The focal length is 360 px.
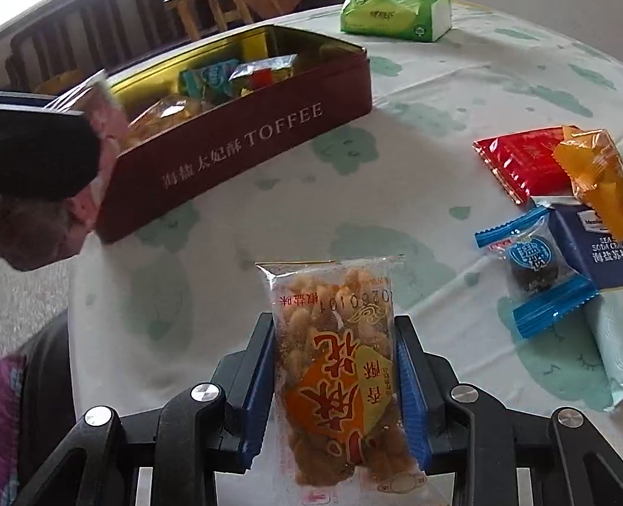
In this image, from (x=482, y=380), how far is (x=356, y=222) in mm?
106

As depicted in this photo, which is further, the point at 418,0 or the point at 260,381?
the point at 418,0

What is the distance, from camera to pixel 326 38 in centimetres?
28.0

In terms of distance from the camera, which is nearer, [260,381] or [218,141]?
[260,381]

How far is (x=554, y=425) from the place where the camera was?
6.2cm

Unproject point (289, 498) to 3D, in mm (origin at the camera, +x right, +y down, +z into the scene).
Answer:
(-8, 77, 95)

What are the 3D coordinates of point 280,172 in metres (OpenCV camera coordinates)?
(-0.021, -0.054, 0.239)

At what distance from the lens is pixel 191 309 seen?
0.578 feet

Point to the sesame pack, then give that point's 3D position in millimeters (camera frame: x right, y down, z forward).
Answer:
[36, 226], at (-62, -5, 65)

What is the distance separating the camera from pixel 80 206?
75 millimetres

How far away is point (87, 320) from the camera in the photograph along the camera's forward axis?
0.179m

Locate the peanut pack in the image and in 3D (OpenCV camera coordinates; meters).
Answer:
(338,379), at (0.007, 0.038, 0.103)

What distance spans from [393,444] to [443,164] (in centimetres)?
18.1

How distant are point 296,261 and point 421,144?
128 millimetres

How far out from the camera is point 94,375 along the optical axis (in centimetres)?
15.6

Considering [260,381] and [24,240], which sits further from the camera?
[260,381]

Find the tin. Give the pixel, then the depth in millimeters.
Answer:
[237, 149], 231 millimeters

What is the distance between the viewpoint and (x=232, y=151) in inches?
9.03

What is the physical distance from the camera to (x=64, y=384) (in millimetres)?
194
